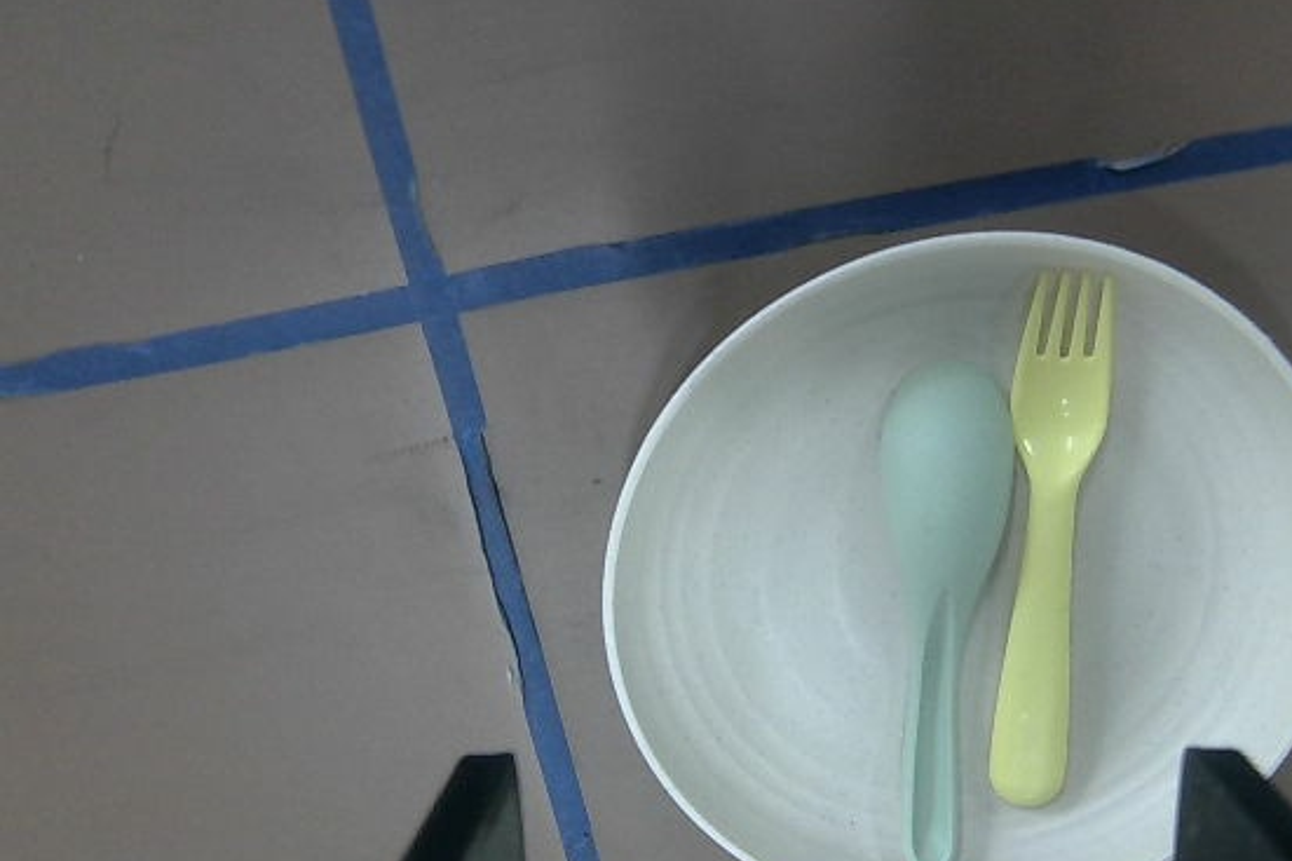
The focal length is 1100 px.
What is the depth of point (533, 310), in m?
0.288
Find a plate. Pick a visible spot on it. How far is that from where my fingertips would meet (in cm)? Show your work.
Where the fingertips would meet: pixel (848, 774), depth ≈ 15.9 cm
Plate: pixel (758, 651), depth ≈ 31.6 cm
Ahead = object depth − fingertip depth = 31.6 − 15.9 = 15.7 cm
Right of the fingertips ≈ -1.5 cm
Down from the fingertips ≈ 0.3 cm
Distance = √(ahead² + right² + down²) = √(15.7² + (-1.5)² + 0.3²) = 15.8 cm
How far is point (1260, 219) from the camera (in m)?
0.284
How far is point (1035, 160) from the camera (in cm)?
27.8
